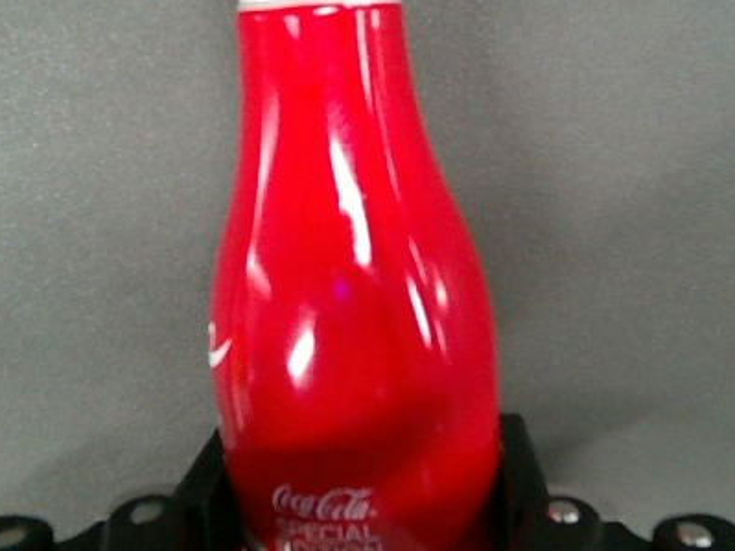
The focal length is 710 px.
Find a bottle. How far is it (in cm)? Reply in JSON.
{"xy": [350, 323], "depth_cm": 10.5}
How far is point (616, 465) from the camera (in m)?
0.161
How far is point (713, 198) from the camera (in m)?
0.148
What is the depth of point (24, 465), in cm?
15.1
